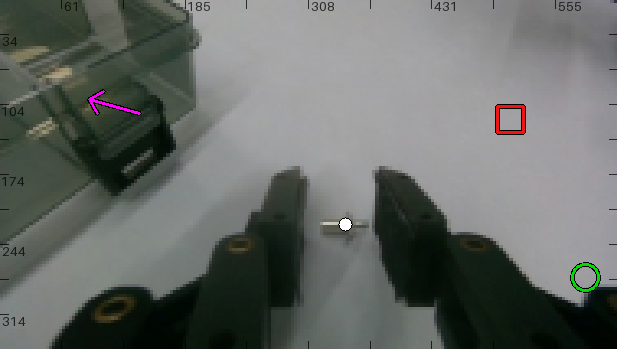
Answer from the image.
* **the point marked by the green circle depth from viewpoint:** 130 mm
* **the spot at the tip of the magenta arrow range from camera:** 83 mm
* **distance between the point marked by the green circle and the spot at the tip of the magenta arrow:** 190 mm
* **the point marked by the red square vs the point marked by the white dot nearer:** the point marked by the white dot
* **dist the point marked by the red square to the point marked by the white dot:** 132 mm
